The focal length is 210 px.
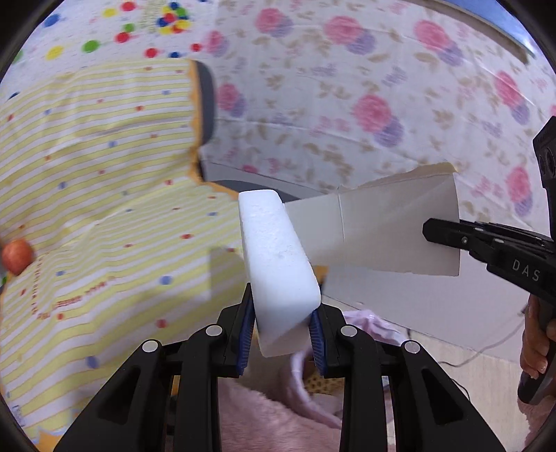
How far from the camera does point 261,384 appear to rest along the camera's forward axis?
52.2 cm

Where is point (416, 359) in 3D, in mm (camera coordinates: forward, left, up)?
(54, -47, -42)

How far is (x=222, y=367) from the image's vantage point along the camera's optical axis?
6.2cm

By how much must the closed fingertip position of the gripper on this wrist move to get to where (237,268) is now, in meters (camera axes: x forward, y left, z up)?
(0.132, 0.052, -0.005)

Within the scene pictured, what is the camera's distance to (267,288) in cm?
8.8

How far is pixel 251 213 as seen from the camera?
130 mm

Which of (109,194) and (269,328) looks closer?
(269,328)

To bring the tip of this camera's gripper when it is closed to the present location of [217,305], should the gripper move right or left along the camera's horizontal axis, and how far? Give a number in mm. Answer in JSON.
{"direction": "left", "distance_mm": 66}

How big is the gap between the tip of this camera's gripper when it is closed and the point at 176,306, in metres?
0.13

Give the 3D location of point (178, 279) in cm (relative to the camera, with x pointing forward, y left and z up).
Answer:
(23.1, 12.0, -5.0)

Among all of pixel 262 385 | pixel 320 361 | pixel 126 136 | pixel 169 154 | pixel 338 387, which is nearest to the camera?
pixel 320 361

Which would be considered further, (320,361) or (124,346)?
(124,346)

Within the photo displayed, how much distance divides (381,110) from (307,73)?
236mm

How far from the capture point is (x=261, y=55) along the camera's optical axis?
505 mm

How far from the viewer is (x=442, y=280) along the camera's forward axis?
553mm

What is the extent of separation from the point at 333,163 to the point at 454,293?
24.14 inches

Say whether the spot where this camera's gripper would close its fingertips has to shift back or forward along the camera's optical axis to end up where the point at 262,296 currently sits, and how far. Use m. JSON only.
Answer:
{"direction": "back", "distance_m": 0.043}

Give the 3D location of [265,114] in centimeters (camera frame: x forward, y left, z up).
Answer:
(61.1, 4.7, 39.3)

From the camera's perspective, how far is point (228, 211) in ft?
1.25

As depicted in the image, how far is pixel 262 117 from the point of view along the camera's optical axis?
62.0cm

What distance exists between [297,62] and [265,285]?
0.66 m

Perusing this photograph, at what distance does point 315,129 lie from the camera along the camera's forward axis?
22.20 inches

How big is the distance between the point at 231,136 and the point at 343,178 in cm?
42.6

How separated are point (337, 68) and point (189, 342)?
65.3cm

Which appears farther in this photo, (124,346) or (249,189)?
(249,189)

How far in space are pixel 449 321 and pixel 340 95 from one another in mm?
879

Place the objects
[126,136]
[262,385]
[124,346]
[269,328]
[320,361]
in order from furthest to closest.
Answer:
[262,385]
[126,136]
[124,346]
[269,328]
[320,361]
